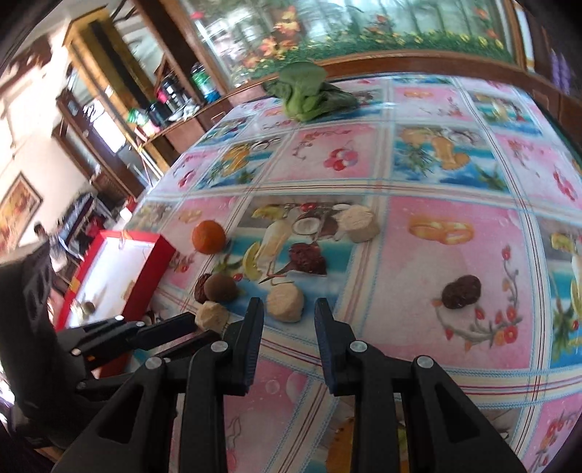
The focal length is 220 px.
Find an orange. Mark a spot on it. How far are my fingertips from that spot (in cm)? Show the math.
Where the fingertips would meet: pixel (290, 307), depth ≈ 12.9 cm
Orange: pixel (209, 237), depth ≈ 19.5 cm
Forward = object depth − fingertip depth = 19.5 − 12.9 = 6.6 cm
Right of the fingertips ≈ -7.3 cm
Down from the fingertips ≈ -4.4 cm
Straight-line distance = √(forward² + right² + down²) = √(6.6² + (-7.3)² + (-4.4)²) = 10.8 cm
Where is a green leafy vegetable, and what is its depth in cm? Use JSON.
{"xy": [308, 97], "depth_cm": 29.5}
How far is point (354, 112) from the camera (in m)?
0.29
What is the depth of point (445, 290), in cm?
10.4
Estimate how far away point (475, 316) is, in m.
0.09
